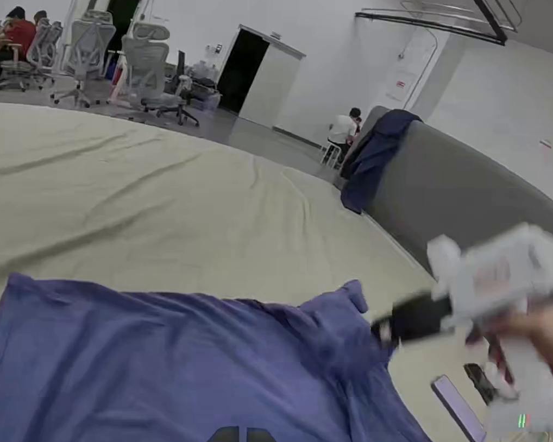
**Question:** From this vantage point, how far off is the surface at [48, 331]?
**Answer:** Approx. 26.1 cm

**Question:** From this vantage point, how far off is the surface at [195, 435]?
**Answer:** Approx. 23.6 cm

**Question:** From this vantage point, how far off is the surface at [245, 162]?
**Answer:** Approx. 126.8 cm

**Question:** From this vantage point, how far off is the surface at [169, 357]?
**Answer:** Approx. 31.4 cm

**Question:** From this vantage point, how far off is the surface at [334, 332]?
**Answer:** Approx. 40.0 cm

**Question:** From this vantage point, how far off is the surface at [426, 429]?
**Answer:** Approx. 38.2 cm

